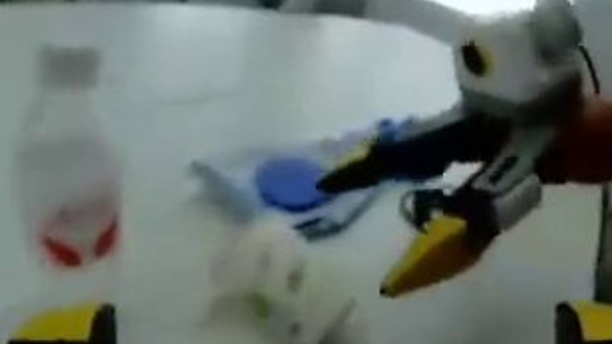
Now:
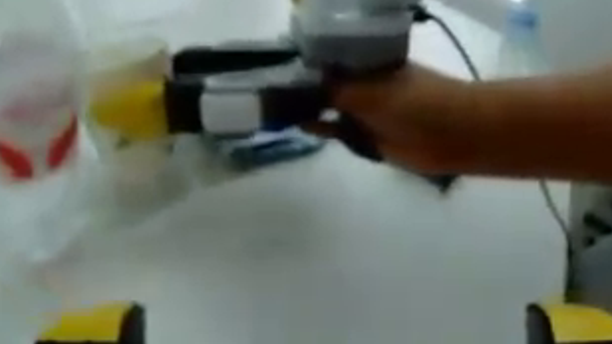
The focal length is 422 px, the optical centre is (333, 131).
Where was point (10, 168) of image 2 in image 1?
[59, 258]
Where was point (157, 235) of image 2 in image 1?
[196, 309]
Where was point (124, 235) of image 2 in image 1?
[165, 309]
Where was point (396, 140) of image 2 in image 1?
moved
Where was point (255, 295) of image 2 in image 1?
out of view
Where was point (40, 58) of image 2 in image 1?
[85, 165]
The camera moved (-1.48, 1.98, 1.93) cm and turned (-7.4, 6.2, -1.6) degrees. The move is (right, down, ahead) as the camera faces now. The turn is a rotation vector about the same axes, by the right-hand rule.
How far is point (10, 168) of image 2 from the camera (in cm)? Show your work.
Same point in image 1: (59, 258)
Lens distortion: too large to triangulate
Depth by eye ≈ 14.3 cm
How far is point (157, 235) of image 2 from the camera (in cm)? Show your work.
Same point in image 1: (196, 309)
Lens distortion: too large to triangulate
Depth by eye ≈ 23.7 cm
